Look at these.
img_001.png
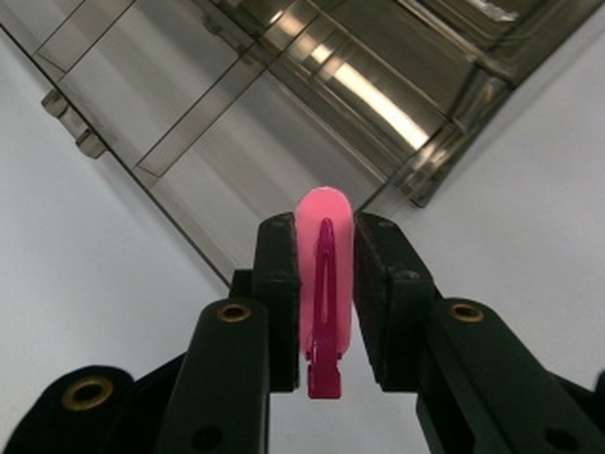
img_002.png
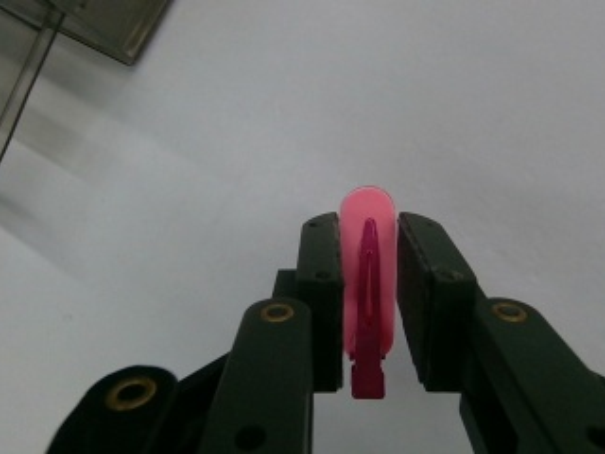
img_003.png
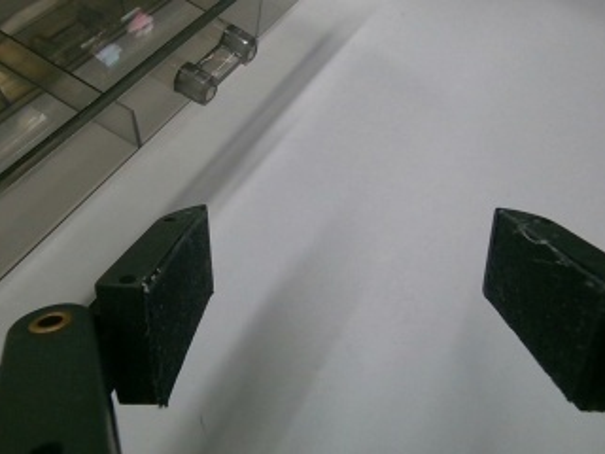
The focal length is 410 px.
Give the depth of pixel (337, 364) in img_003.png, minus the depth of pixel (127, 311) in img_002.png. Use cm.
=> -3.5 centimetres
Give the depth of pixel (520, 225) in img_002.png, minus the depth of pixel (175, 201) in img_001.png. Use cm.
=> -5.7 centimetres
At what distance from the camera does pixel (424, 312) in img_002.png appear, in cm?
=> 7.5 centimetres
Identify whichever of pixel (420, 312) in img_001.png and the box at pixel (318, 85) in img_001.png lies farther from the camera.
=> The box at pixel (318, 85) in img_001.png
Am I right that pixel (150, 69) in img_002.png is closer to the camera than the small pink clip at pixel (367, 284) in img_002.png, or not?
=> No
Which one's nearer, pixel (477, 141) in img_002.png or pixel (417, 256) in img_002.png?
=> Pixel (417, 256) in img_002.png
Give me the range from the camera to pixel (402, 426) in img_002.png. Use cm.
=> 14.3 centimetres
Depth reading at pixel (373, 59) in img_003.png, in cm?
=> 22.2 centimetres
